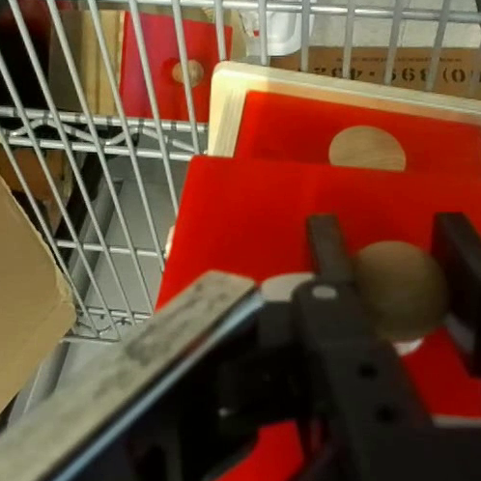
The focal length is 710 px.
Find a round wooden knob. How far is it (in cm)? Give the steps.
Location: (366, 148)
Endpoints: (331, 143), (403, 150)
Size in the image = √((403 − 331)² + (150 − 143)²) = 72 px
Real size ≈ 3.1 cm
Distance = focal length × real size / size in the image = 710 × 3.1 / 72 = 30.6 cm
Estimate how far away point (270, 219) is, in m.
0.21
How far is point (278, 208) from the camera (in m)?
0.21
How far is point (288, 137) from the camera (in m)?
0.33
